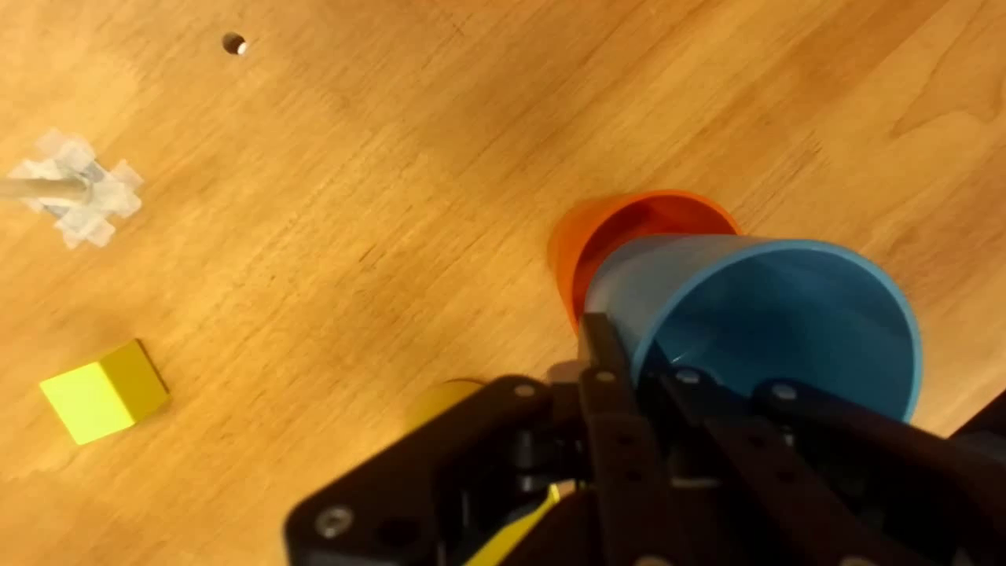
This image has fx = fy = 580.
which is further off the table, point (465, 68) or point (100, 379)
point (100, 379)
